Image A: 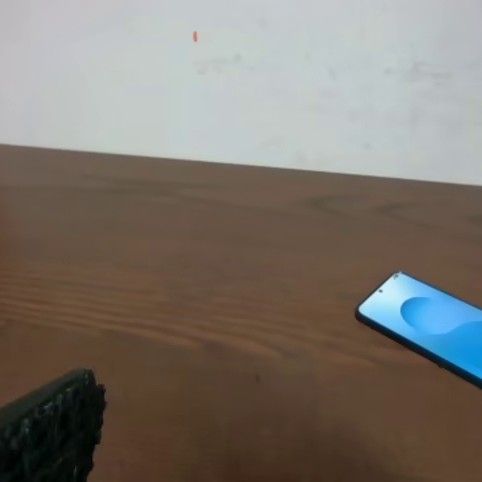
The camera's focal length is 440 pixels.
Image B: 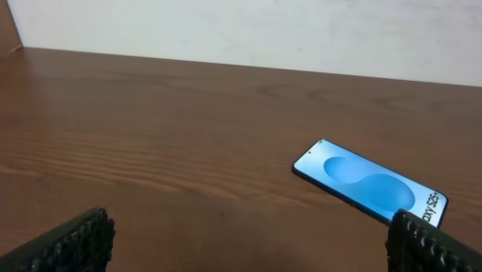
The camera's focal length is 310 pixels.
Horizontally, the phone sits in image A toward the right.
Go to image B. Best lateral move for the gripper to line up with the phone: right.
